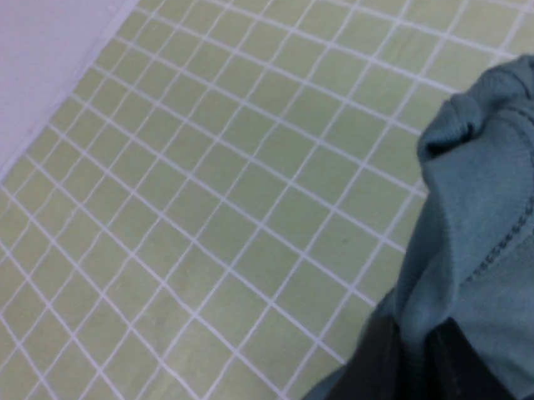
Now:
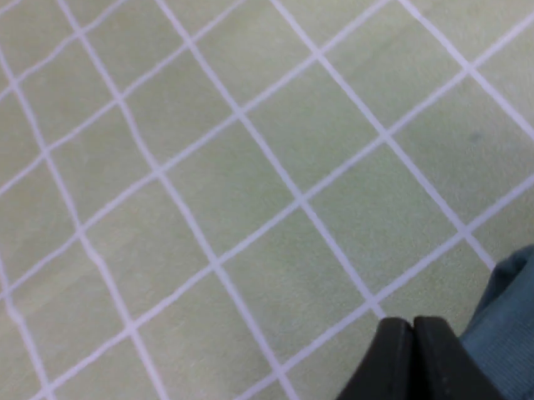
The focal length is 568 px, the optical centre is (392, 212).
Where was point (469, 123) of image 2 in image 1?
[331, 229]
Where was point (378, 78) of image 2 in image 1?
[279, 223]
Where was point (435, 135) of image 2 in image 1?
[316, 242]
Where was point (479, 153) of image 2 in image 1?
[340, 242]
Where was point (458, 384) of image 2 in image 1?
on the gripper
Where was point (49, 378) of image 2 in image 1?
out of view
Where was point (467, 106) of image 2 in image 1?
[327, 220]
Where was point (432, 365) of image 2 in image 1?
on the gripper
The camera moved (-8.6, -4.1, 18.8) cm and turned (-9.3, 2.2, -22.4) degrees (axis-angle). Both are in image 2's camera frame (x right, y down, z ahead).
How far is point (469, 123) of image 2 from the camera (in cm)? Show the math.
Same point in image 1: (331, 229)
Lens distortion: small
With the camera's turn undone = (331, 229) rotated by (9.3, -2.2, 22.4) degrees = (325, 109)
Shift in x = 325 - 469 = -144 px
Pixels from centre = 325 - 392 = -67 px
Depth = (focal length * move right - pixels from centre * move ahead) / shift = (568 * (-8.6) - (-67) * 18.8) / (-144) = (-4884.8 - (-1259.6)) / (-144) = -3625.2 / (-144) = 25.2 cm
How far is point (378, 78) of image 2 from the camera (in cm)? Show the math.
Same point in image 1: (279, 223)
Lens distortion: small
With the camera's turn undone = (279, 223) rotated by (9.3, -2.2, 22.4) degrees = (277, 83)
Shift in x = 277 - 378 = -101 px
Pixels from centre = 277 - 392 = -115 px
Depth = (focal length * move right - pixels from centre * move ahead) / shift = (568 * (-8.6) - (-115) * 18.8) / (-101) = (-4884.8 - (-2162)) / (-101) = -2722.8 / (-101) = 27.0 cm
